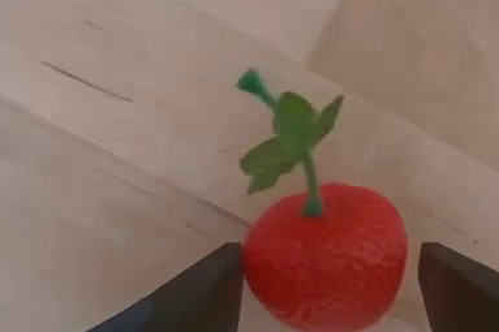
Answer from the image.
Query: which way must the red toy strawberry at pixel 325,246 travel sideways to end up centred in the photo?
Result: left
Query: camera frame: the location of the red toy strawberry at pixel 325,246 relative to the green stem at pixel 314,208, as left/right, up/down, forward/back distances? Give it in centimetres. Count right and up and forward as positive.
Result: [+0.2, -0.8, -0.7]
